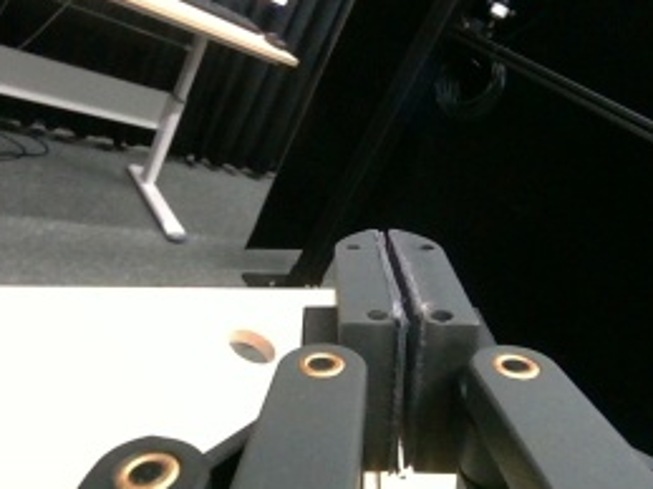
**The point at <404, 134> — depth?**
1778 millimetres

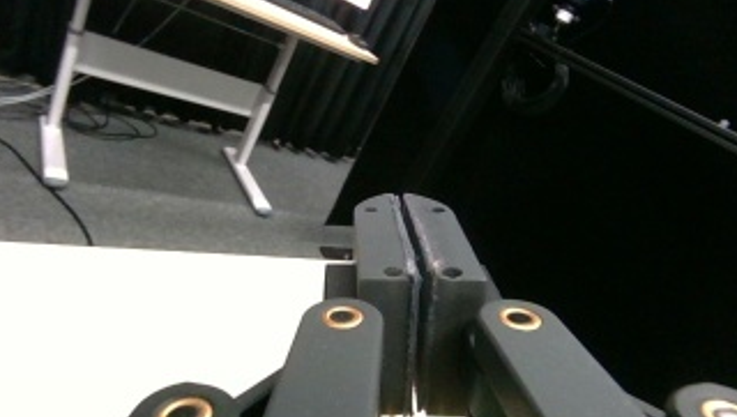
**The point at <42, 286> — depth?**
372 millimetres

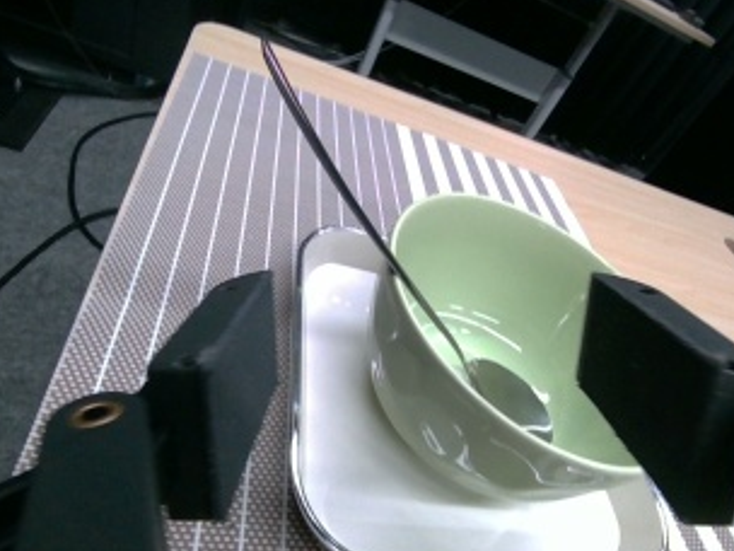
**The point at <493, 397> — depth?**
198 millimetres

